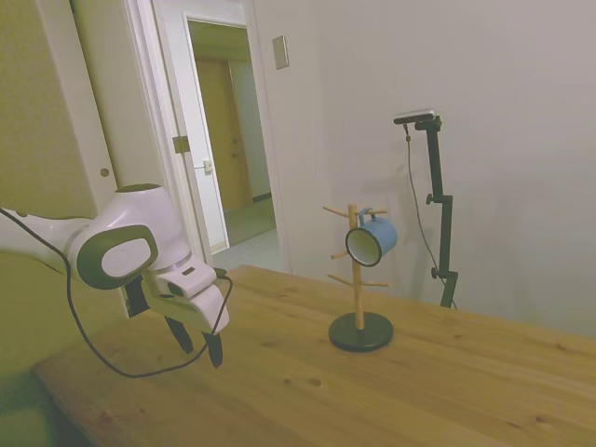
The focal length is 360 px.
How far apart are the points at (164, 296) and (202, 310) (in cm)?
8.9
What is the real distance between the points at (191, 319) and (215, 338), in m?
0.06
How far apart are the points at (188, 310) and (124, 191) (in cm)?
22.2
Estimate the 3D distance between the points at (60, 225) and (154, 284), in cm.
16.6
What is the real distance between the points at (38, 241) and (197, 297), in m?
0.25
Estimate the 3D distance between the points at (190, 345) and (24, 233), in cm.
35.5
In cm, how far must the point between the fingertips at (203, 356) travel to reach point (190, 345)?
4.2
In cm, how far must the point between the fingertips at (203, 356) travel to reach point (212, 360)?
5.3
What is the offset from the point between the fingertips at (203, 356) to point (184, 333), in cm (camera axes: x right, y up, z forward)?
-3.9, 4.0, 1.1
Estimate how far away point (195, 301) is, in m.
0.58
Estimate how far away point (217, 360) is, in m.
0.67
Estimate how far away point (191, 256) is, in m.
0.63
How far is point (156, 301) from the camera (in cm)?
68.1
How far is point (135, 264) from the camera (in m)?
0.53
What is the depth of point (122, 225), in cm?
52.7
